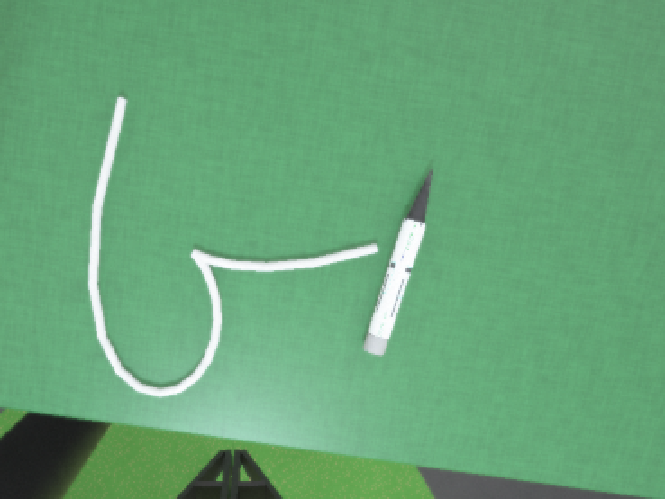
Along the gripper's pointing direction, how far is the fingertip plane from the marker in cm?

26.7 centimeters.

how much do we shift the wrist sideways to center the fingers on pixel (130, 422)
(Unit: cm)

Left 10.0 centimeters.

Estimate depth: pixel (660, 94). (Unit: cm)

42.5 centimeters.

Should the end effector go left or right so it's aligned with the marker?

Right.

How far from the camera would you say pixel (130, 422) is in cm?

46.5 centimeters.

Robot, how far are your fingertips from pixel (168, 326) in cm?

30.9 centimeters.

